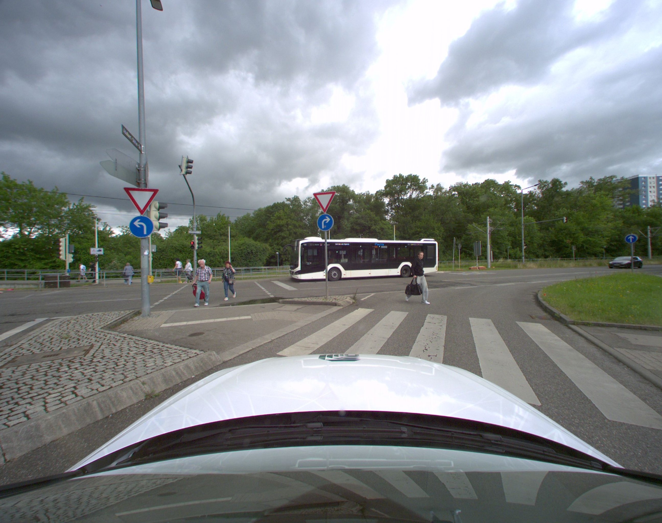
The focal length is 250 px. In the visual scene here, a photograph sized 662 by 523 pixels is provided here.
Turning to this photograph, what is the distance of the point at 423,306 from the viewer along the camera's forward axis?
7789mm

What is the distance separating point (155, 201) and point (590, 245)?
89631 millimetres

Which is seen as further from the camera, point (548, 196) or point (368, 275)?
point (548, 196)

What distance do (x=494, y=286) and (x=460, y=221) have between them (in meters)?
56.1

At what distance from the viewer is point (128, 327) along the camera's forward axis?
5.76m

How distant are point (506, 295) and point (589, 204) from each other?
83.4m

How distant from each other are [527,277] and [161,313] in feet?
70.9

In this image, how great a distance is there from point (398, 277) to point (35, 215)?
3654cm

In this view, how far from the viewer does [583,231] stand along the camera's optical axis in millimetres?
62537

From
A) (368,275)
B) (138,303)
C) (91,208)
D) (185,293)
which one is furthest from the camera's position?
(91,208)

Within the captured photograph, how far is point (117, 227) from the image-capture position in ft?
112

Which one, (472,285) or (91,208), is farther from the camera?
(91,208)

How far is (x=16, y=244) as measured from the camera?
81.5ft

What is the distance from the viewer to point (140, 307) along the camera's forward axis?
8.35 meters

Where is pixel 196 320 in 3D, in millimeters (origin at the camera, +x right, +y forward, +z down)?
(-3502, 6227, 1508)

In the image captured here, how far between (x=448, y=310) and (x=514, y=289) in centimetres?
656

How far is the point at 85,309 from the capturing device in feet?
26.7

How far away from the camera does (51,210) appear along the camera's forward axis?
89.1ft

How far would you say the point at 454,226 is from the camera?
6647cm

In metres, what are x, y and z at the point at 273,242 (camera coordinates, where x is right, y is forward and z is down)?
(-15.17, 60.56, -4.18)

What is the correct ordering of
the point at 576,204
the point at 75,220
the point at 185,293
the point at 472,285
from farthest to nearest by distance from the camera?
1. the point at 576,204
2. the point at 75,220
3. the point at 472,285
4. the point at 185,293

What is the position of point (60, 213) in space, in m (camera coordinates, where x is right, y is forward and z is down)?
(-29.48, 26.58, -4.92)

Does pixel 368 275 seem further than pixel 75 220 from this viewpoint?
No
